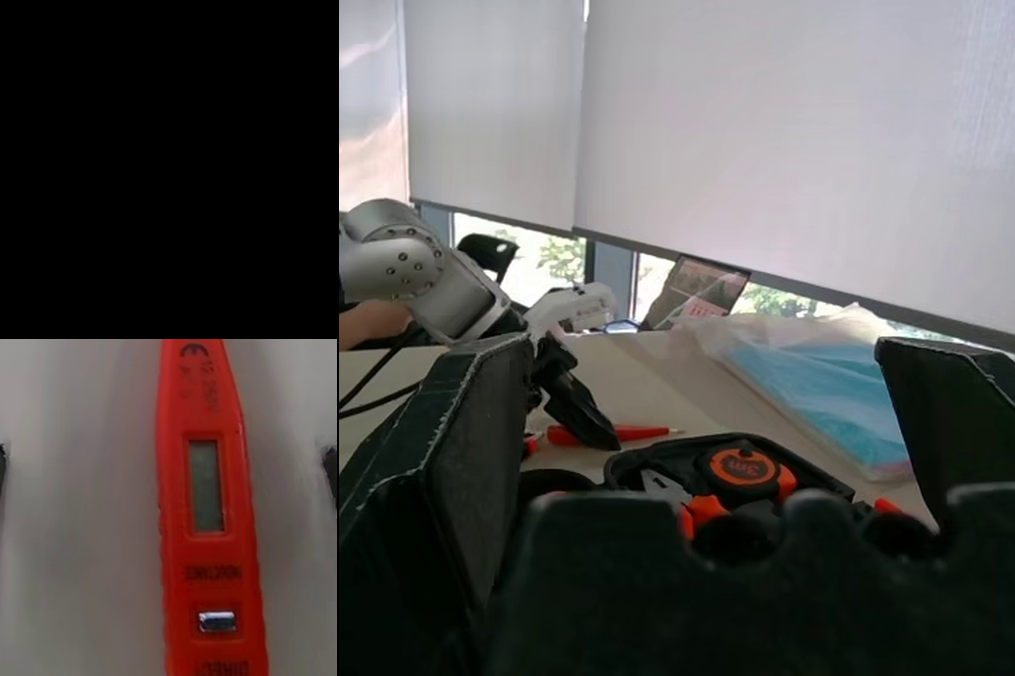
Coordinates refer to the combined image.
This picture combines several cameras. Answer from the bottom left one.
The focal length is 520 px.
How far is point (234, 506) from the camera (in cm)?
9.0
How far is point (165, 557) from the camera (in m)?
0.090
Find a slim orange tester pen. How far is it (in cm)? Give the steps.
Location: (202, 473)
Endpoints: (156, 455), (246, 447)
Apparent size = sqrt((246 - 156)**2 + (455 - 447)**2) = 90 px
Physical size ~ 1.6 cm
Distance from the camera = focal length * physical size / apparent size = 520 * 1.6 / 90 = 9.2 cm
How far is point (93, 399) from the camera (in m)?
0.105
